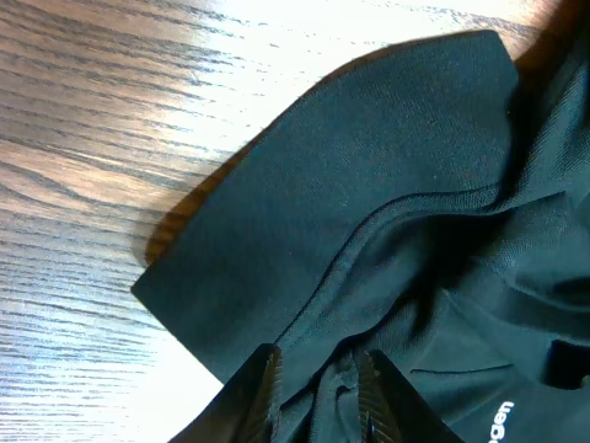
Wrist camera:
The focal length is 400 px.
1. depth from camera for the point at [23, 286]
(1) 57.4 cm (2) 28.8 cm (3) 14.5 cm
(3) 14.5 cm
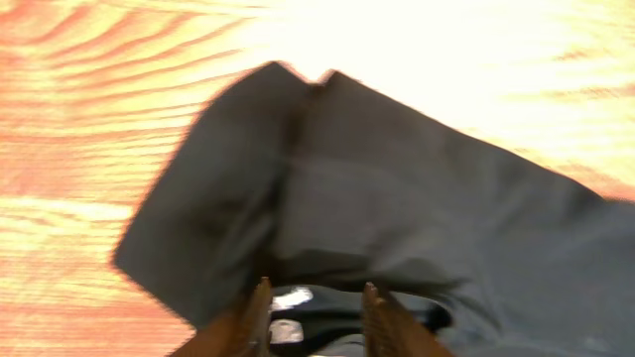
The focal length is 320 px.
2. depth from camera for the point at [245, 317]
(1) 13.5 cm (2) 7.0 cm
(2) 7.0 cm
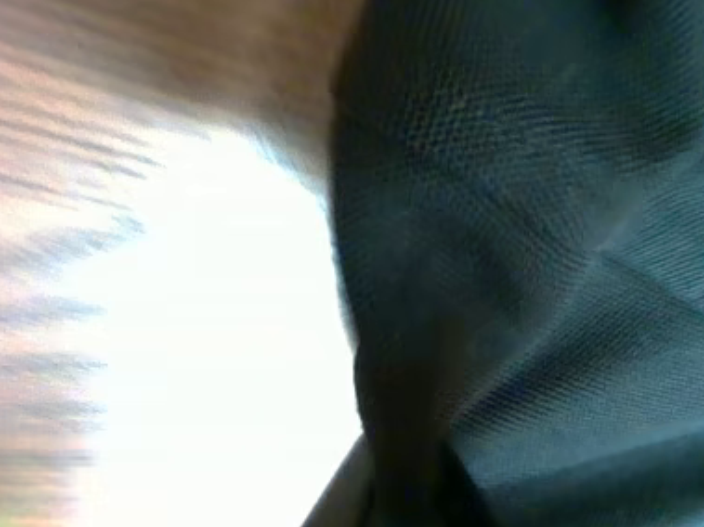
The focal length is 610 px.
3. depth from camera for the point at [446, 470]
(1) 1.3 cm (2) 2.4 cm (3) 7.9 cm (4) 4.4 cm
(3) 7.9 cm
